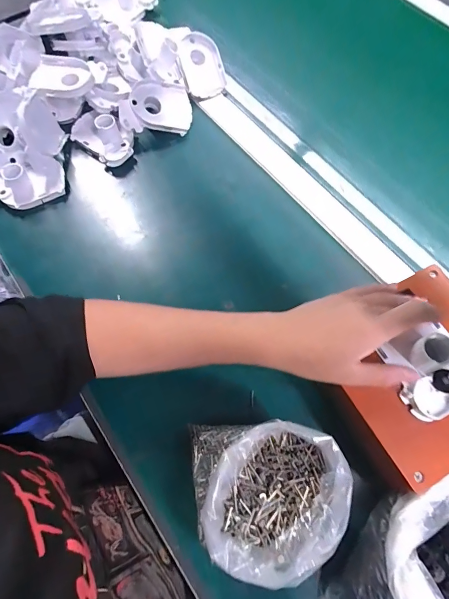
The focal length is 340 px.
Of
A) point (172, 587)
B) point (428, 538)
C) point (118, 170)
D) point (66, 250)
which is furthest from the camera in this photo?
point (118, 170)

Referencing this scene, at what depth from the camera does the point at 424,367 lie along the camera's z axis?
0.923 ft

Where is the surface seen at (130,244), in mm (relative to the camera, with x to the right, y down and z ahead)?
(-126, -71, 461)

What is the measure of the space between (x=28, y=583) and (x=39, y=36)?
0.650 metres

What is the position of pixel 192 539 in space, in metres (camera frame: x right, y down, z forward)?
(-0.030, 0.223, 0.303)

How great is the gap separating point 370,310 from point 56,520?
0.862 feet

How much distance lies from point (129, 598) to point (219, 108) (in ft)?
2.042

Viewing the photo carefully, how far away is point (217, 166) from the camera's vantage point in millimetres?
471

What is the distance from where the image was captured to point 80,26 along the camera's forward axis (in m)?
0.522

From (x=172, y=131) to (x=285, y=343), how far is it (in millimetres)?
368

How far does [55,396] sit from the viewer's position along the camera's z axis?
11.44 inches

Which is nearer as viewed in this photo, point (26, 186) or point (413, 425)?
point (413, 425)

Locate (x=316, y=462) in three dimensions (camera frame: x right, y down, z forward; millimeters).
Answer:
(75, 135, 275)

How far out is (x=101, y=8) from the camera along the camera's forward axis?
60.1cm

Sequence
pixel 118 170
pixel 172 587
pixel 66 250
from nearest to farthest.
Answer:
pixel 172 587, pixel 66 250, pixel 118 170

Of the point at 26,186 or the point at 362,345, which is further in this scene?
the point at 26,186

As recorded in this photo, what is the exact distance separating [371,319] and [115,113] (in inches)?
17.03

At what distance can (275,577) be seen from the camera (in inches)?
9.18

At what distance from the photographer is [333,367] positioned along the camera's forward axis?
270 mm

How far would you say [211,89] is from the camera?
1.791 feet

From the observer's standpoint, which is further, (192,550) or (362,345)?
(192,550)

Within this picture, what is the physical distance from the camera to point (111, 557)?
0.267m

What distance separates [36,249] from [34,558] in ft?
1.160
